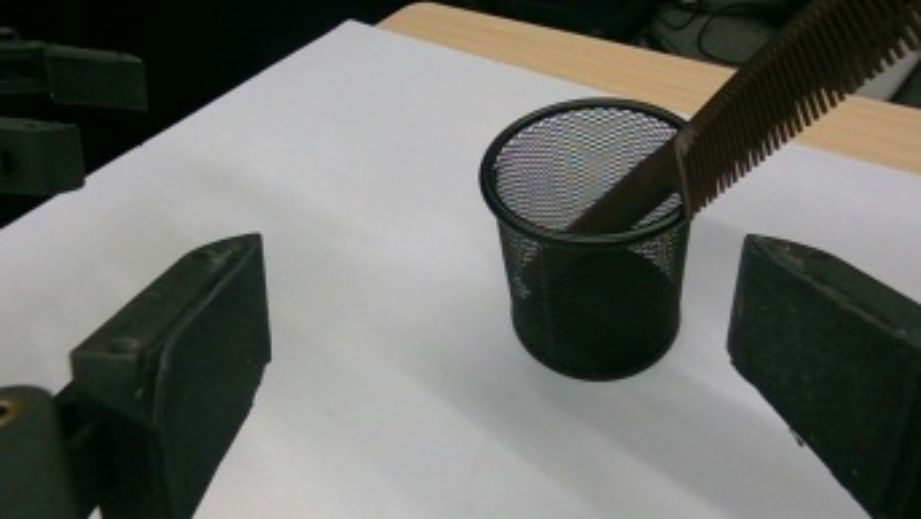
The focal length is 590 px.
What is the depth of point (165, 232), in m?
0.409
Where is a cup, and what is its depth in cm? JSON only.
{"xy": [592, 283], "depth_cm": 22.4}
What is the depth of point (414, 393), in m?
0.284
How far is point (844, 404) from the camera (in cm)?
6.9
